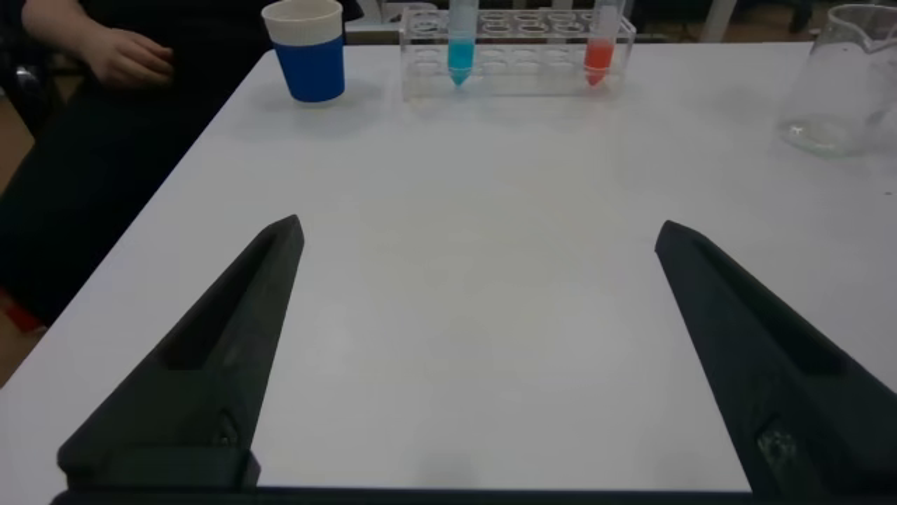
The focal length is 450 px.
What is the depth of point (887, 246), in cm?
33.0
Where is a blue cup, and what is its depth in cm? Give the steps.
Position in the image: (306, 58)
Endpoints: (276, 52), (342, 49)
Size in the image = √((342 - 276)² + (52 - 49)²) = 66 px
True size ≈ 6.4 cm
Depth = focal length × true size / size in the image = 450 × 6.4 / 66 = 43.6 cm
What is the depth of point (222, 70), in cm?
78.8
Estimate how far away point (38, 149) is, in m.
0.654
